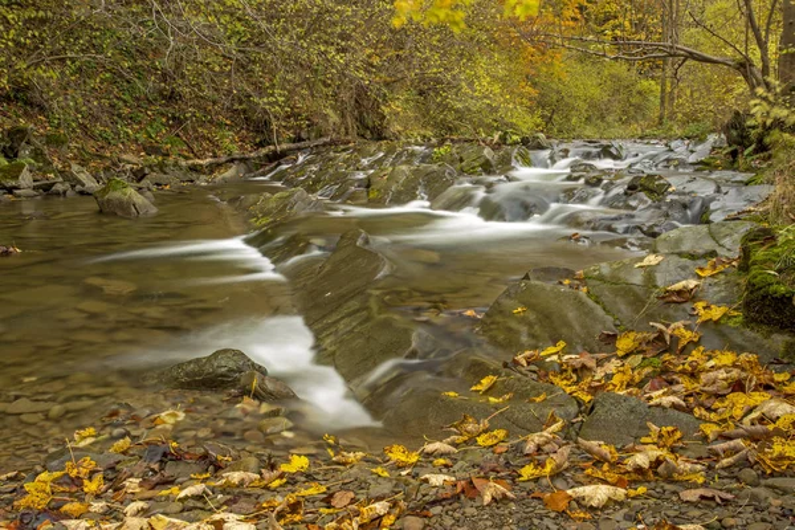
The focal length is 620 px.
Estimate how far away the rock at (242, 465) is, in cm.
310.7
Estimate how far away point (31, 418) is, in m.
3.841
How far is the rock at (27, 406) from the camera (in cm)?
400.8
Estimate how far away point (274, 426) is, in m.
3.748
